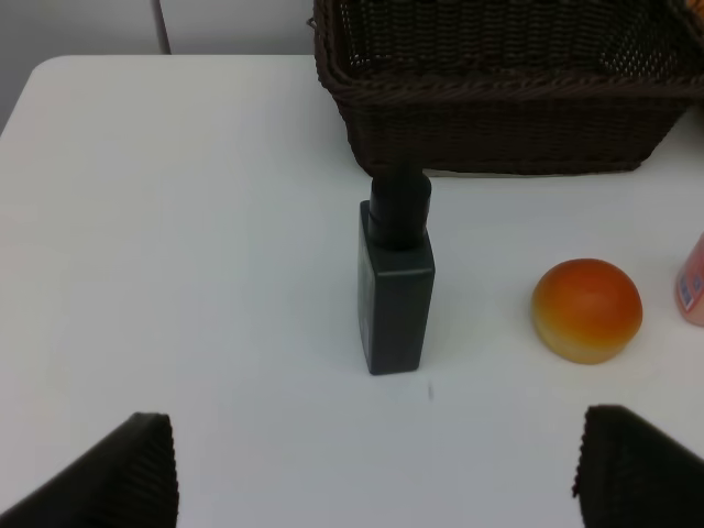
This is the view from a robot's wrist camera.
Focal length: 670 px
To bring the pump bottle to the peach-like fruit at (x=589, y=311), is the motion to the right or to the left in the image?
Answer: right
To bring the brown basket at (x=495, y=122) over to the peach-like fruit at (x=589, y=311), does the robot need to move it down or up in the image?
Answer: down
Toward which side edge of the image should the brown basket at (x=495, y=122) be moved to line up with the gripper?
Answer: left
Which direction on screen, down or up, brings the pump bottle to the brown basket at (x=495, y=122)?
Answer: up
